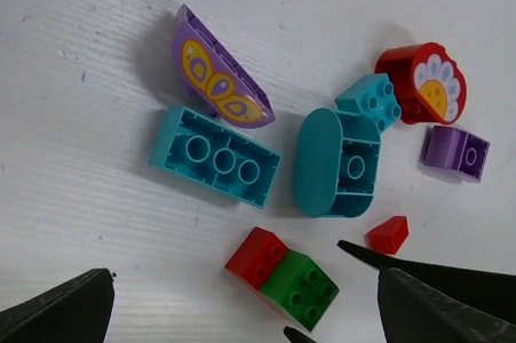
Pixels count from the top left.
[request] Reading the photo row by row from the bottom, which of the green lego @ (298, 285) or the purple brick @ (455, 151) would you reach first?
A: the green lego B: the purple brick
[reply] A
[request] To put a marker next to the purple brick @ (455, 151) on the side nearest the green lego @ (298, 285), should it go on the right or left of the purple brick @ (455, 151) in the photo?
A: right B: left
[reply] B
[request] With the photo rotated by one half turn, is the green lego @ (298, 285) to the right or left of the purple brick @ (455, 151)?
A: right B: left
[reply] A
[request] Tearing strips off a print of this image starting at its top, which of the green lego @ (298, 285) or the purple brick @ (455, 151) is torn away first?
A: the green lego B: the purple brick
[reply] B
